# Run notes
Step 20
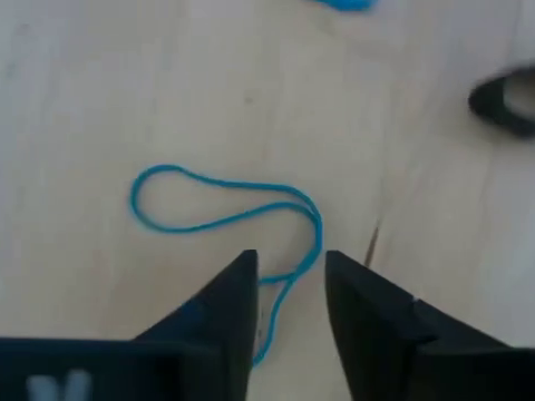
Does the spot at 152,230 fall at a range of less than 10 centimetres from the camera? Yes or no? no
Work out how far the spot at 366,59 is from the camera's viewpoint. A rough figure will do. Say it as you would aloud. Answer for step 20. sixteen centimetres
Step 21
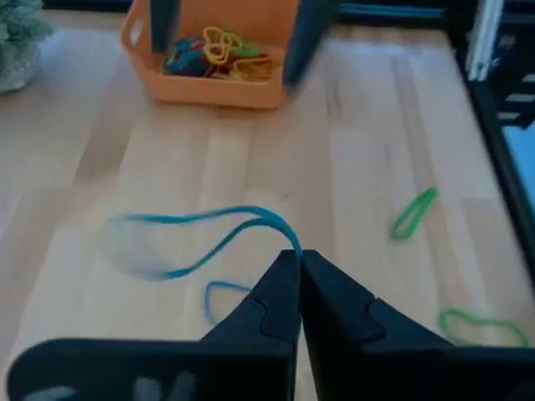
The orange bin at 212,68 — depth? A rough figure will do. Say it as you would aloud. forty-five centimetres
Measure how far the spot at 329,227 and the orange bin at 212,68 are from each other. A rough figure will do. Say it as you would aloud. twenty-four centimetres
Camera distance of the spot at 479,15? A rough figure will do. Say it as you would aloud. forty-nine centimetres
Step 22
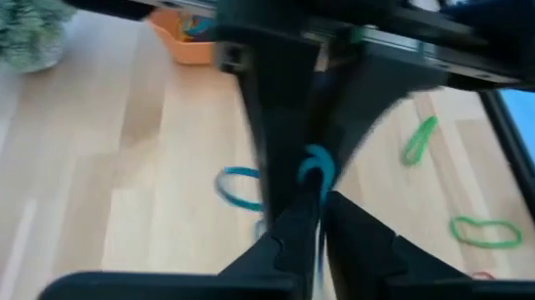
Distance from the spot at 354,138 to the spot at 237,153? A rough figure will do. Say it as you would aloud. twenty-nine centimetres
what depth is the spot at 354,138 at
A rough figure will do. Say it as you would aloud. eleven centimetres
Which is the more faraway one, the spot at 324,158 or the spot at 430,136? the spot at 430,136
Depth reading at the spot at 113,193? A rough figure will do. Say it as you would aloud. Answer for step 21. thirty-eight centimetres
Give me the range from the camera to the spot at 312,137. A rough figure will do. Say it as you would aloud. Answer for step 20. fifteen centimetres
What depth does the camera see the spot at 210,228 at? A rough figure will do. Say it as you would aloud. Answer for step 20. fifteen centimetres
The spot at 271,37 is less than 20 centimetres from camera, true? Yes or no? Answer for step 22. yes
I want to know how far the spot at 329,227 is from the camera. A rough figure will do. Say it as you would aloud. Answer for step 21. thirty-seven centimetres
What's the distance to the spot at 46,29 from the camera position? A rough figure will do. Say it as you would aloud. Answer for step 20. fifteen centimetres
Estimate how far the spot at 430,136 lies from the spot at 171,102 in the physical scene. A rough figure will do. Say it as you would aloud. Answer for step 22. thirty-three centimetres
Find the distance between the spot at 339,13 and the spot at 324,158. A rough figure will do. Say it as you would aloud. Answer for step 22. five centimetres
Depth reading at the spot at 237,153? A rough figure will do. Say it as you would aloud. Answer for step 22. forty centimetres
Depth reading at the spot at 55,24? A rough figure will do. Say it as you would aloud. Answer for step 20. fifteen centimetres
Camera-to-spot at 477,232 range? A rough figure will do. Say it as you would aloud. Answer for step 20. fifteen centimetres
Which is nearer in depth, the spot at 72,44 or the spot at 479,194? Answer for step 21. the spot at 479,194
